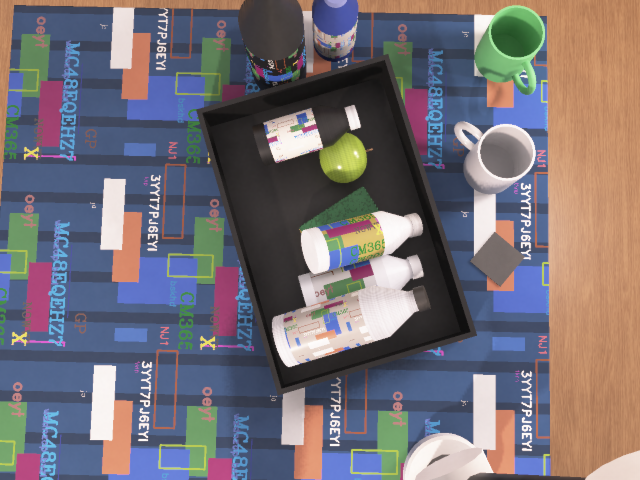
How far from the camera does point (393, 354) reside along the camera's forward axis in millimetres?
1002

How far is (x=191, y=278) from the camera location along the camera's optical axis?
107.4 centimetres

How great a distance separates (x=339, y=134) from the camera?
1001 mm

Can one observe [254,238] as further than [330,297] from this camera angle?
Yes

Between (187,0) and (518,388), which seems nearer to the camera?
(518,388)

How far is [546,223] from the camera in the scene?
1080 millimetres

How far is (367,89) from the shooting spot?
1.099 metres

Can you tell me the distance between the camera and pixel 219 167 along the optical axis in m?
1.043

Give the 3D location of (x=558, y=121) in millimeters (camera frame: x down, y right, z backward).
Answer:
(-284, 572, -1898)

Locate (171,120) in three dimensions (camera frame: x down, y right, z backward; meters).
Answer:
(-0.166, -0.206, -1.098)

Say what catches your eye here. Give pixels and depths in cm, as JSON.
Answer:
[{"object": "tile", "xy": [497, 259], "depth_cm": 107.3}]

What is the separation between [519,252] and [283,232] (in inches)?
12.67

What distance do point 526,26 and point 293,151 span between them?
0.358m

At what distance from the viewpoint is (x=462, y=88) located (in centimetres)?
110.1

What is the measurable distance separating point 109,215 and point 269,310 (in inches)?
10.08

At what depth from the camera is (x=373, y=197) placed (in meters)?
1.082

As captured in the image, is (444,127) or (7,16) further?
(7,16)

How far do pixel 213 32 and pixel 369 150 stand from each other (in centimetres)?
28.2
